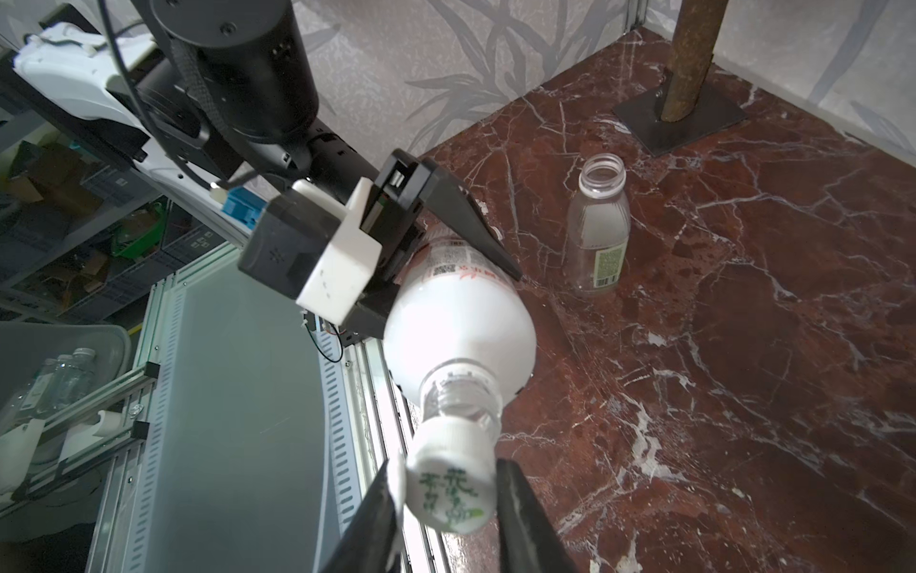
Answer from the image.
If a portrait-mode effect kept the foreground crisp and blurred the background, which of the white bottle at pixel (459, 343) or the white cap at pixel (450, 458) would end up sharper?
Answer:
the white cap
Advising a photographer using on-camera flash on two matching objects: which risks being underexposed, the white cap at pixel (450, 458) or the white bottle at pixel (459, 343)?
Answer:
the white bottle
